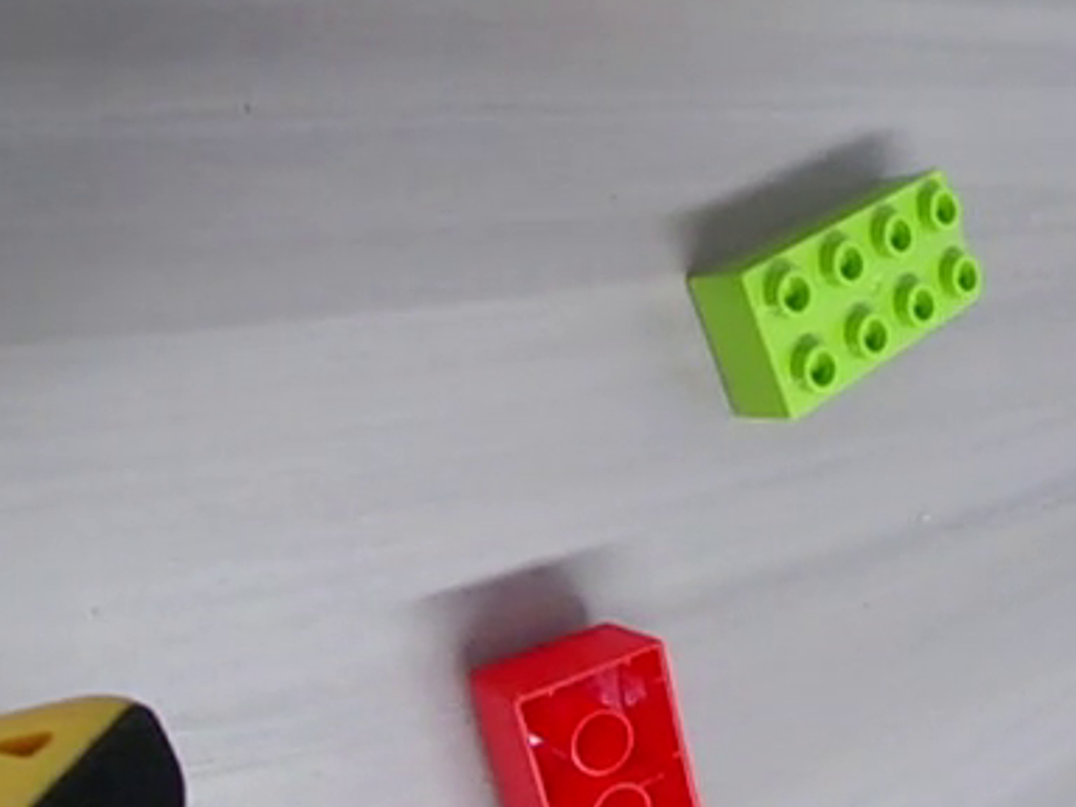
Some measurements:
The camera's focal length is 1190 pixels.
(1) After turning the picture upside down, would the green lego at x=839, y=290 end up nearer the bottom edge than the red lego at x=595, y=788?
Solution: yes
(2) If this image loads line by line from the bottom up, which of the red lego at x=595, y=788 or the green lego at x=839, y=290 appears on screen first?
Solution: the red lego
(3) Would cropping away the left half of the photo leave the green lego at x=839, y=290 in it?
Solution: yes
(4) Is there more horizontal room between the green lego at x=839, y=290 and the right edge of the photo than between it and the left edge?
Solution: no
